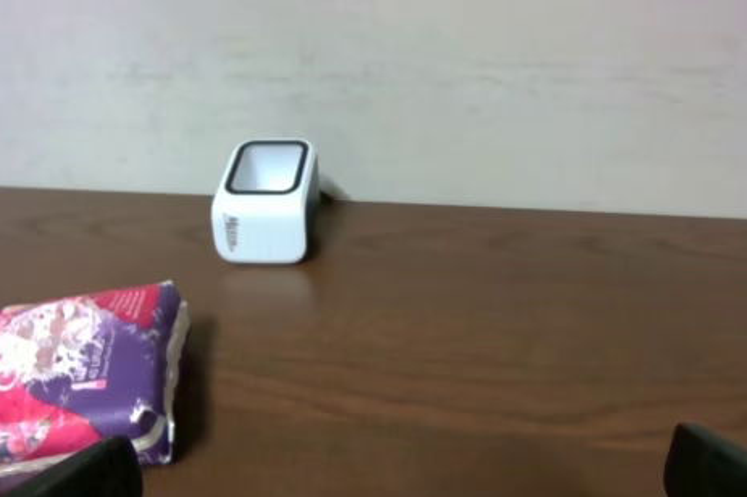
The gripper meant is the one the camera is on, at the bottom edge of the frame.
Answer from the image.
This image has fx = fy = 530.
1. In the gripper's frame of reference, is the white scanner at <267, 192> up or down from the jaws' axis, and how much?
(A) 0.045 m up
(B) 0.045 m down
(B) 0.045 m down
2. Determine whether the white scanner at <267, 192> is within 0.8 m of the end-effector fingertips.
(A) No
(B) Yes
(B) Yes
